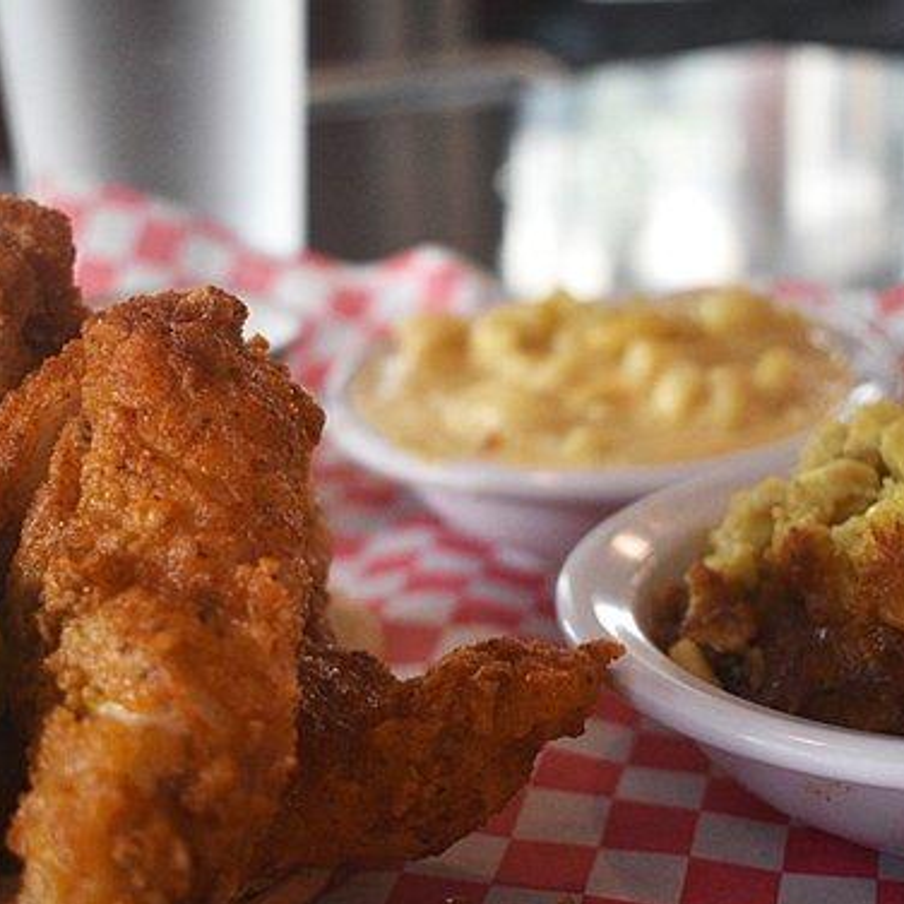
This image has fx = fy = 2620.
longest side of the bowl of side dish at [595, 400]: 0.122 metres
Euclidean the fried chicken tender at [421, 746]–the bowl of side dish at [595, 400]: 0.169 metres
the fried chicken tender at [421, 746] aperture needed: 0.039 metres
